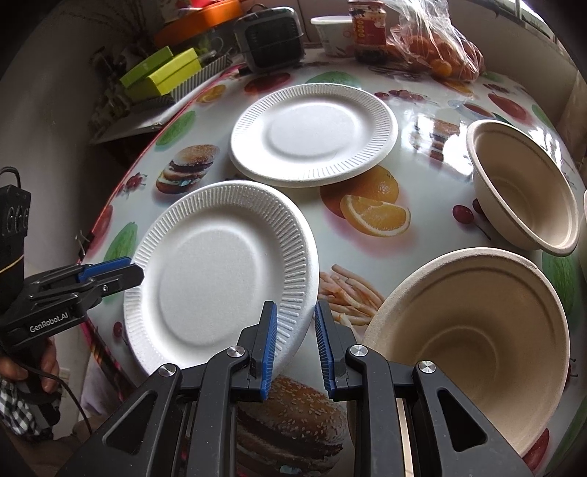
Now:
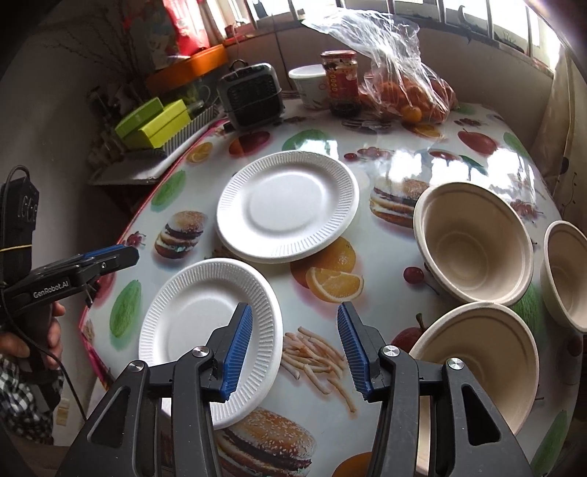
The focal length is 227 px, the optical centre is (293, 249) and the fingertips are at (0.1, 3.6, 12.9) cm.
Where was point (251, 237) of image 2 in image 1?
[272, 162]
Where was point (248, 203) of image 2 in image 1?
[268, 130]
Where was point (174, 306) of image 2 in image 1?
[172, 239]
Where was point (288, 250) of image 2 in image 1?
[318, 174]
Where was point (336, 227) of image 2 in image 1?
[372, 155]
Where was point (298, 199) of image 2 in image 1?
[327, 127]
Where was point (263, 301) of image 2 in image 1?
[289, 227]
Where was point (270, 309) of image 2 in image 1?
[299, 236]
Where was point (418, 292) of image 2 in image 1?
[469, 233]
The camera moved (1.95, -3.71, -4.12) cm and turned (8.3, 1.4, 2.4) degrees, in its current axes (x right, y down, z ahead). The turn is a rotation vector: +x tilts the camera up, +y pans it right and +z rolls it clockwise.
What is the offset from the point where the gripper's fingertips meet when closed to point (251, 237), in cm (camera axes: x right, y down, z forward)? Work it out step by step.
In image 1: (272, 162)
Lens distortion: too large to triangulate
Estimated depth ~ 25.0 cm
Right of the camera = (x - centre x) * depth / focal length = (251 - 293) * 25.0 / 227 = -4.6 cm
Down from the camera = (y - centre y) * depth / focal length = (237 - 249) * 25.0 / 227 = -1.3 cm
From the fingertips = (right, down, depth) - fingertips = (-4.6, -1.3, 25.0) - (0.1, 3.6, 12.9) = (-4.7, -4.9, 12.1) cm
Would the fingertips close on that exact spot? no
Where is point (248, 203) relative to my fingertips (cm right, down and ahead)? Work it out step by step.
In image 1: (268, 130)
Lens distortion: too large to triangulate
Estimated depth ~ 28.2 cm
Right of the camera ~ -5.8 cm
Down from the camera ~ -5.9 cm
From the fingertips = (right, down, depth) - fingertips = (-5.8, -5.9, 28.2) - (0.1, 3.6, 12.9) = (-5.9, -9.5, 15.3) cm
Would the fingertips close on that exact spot? no
